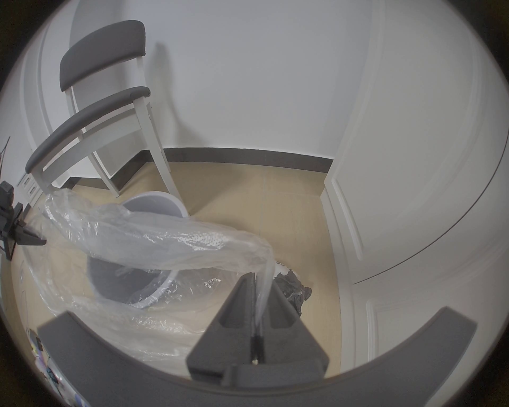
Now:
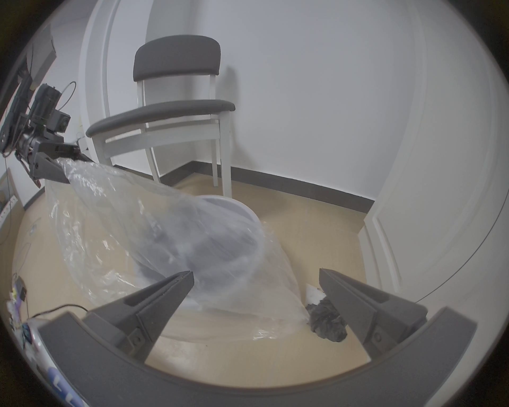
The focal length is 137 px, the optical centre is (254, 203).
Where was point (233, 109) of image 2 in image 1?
[148, 93]
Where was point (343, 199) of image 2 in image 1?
[302, 162]
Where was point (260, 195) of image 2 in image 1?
[215, 171]
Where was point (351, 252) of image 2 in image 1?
[314, 216]
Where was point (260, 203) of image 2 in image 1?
[215, 181]
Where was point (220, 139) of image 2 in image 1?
[142, 129]
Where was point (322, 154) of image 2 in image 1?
[272, 118]
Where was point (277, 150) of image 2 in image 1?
[223, 121]
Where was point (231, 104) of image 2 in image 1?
[144, 89]
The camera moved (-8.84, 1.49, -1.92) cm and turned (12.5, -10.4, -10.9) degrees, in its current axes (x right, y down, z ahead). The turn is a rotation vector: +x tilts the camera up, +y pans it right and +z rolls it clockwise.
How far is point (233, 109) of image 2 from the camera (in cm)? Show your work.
Same point in image 1: (148, 93)
Lens distortion: too large to triangulate
Depth by eye ≈ 29.0 cm
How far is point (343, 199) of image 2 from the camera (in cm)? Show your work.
Same point in image 1: (302, 162)
Lens distortion: too large to triangulate
Depth by eye ≈ 67.6 cm
